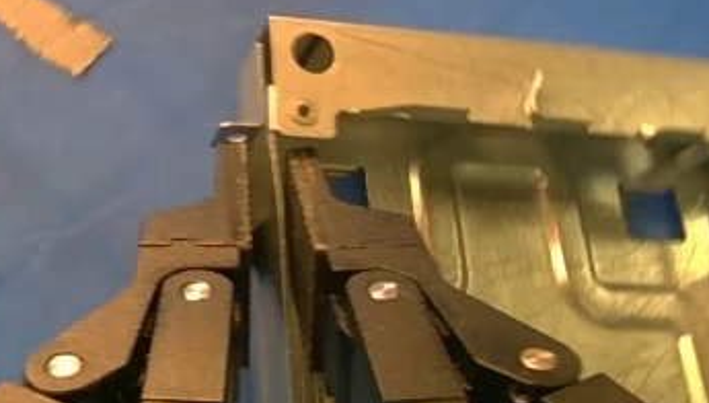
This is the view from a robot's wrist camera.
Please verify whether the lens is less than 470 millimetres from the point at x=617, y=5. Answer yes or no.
Yes.

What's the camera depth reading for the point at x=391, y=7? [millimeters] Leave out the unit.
275

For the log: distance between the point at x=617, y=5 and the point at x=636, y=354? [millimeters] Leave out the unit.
171

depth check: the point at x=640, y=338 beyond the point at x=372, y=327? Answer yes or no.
Yes.

